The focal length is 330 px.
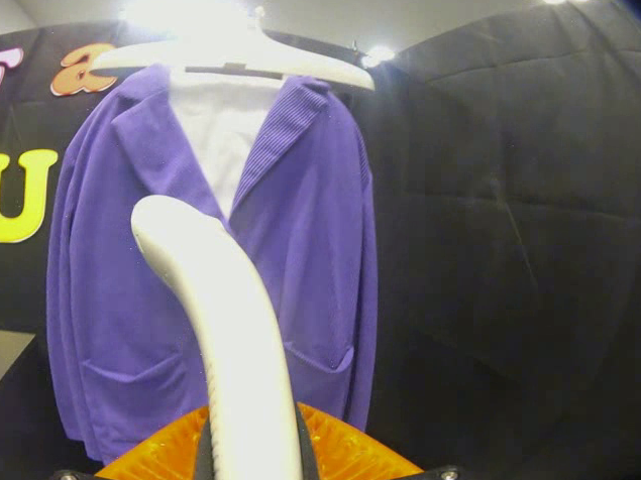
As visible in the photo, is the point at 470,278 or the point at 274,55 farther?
the point at 470,278

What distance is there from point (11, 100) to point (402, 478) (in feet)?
4.15

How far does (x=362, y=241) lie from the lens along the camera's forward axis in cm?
40.3

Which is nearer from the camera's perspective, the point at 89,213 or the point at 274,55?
the point at 89,213

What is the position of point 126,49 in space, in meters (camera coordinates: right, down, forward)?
(-0.237, -0.306, 0.317)

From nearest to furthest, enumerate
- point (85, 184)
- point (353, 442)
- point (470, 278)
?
point (353, 442) < point (85, 184) < point (470, 278)

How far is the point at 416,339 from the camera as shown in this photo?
2.573ft

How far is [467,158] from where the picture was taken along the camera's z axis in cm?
73.1

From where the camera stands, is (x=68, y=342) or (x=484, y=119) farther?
(x=484, y=119)

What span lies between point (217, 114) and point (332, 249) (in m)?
0.22

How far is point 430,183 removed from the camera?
841 millimetres

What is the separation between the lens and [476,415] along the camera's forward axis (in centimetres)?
55.9

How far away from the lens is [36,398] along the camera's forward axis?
28.7 cm

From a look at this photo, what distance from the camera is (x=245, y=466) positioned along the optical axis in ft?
0.26

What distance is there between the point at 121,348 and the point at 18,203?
31.36 inches

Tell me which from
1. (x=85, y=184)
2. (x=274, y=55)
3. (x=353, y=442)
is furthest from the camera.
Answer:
(x=274, y=55)

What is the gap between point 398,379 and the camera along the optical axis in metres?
0.80

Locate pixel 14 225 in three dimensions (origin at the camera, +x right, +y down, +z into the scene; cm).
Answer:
(-87.8, -7.6, 66.0)

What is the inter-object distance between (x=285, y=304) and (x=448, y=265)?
528 millimetres

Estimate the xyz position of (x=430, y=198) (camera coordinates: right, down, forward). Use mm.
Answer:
(292, -128, 833)

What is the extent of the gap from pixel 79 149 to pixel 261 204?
0.23 meters

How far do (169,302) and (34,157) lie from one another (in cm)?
84.7

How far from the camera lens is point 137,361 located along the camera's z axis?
0.31m
